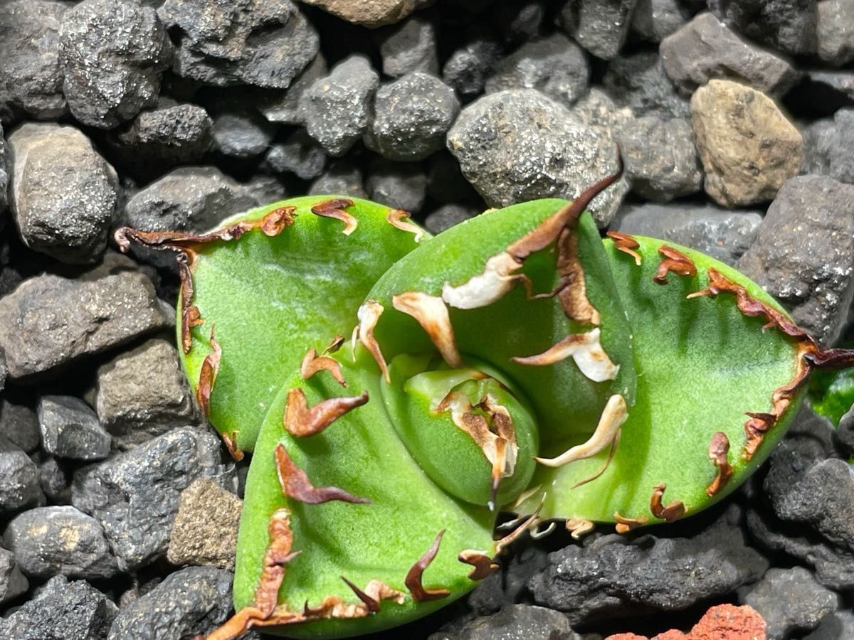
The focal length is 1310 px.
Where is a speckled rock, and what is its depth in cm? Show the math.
Pixel: (533, 152)
Edge pixels: (452, 126), (627, 184)
Apparent size = √((627 − 452)² + (184 − 126)²) = 184 px
Real size ≈ 1.1 cm
Depth = focal length × real size ÷ apparent size = 1310 × 1.1 ÷ 184 = 7.8 cm
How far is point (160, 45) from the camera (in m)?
0.081
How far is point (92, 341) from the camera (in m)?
0.080
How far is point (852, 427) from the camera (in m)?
0.079
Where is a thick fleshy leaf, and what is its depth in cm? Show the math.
Pixel: (282, 299)
Edge pixels: (209, 419), (366, 200)
Apparent size = √((366 − 209)² + (419 − 200)²) = 269 px
Real size ≈ 1.5 cm
Depth = focal length × real size ÷ apparent size = 1310 × 1.5 ÷ 269 = 7.3 cm
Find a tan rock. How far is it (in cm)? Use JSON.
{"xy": [743, 144], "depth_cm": 8.4}
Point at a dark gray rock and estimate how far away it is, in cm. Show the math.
Pixel: (647, 572)
Edge pixels: (533, 590), (761, 556)
Apparent size = √((761 − 533)² + (590 − 556)²) = 231 px
Real size ≈ 1.3 cm
Depth = focal length × real size ÷ apparent size = 1310 × 1.3 ÷ 231 = 7.4 cm
